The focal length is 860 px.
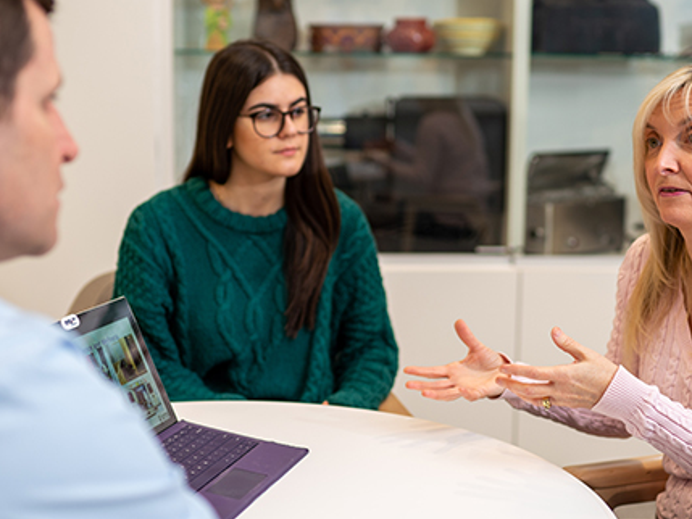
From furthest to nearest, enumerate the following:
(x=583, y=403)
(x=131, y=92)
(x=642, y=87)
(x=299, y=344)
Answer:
(x=642, y=87), (x=131, y=92), (x=299, y=344), (x=583, y=403)

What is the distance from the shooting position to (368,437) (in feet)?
4.60

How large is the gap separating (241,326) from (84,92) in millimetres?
1039

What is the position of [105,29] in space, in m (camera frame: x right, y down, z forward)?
(-0.71, -0.68, 2.52)

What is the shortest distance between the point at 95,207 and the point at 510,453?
166 centimetres

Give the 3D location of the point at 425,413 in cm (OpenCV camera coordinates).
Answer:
(26, 50, 278)

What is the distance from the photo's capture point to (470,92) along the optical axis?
2.95 meters

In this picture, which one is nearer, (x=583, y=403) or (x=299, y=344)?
(x=583, y=403)

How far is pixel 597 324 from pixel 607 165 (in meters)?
0.64

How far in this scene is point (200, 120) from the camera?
201 cm

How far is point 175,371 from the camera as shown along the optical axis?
6.09 ft

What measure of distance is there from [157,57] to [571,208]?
1429mm

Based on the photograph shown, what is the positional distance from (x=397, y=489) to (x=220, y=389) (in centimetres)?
85

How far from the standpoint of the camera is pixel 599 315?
2.75 metres

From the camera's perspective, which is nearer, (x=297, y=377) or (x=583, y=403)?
(x=583, y=403)

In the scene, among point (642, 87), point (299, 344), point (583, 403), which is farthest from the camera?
point (642, 87)

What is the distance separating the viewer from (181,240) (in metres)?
1.94

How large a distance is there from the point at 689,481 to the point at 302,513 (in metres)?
0.73

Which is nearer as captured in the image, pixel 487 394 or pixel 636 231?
pixel 487 394

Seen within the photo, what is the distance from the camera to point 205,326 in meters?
1.92

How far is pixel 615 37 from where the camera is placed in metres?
2.84

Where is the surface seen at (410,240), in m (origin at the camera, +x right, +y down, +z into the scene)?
(0.22, -0.06, 2.85)

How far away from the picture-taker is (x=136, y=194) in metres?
2.60
